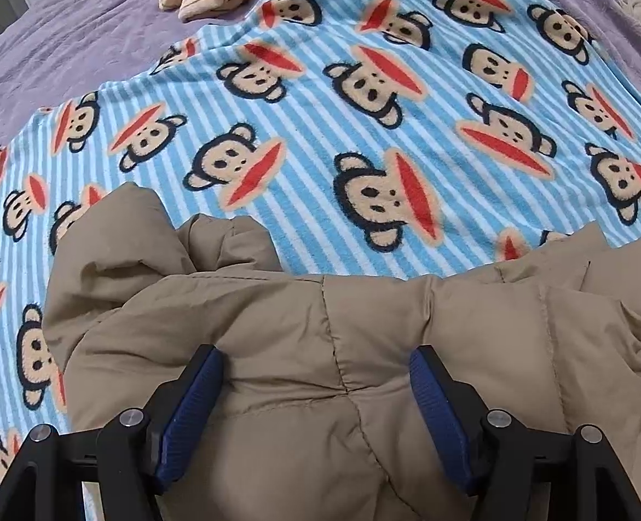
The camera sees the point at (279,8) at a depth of 28.6 cm.
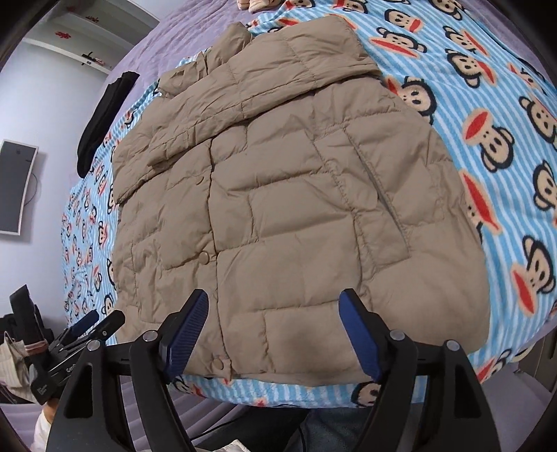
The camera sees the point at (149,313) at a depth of 26.2 cm.
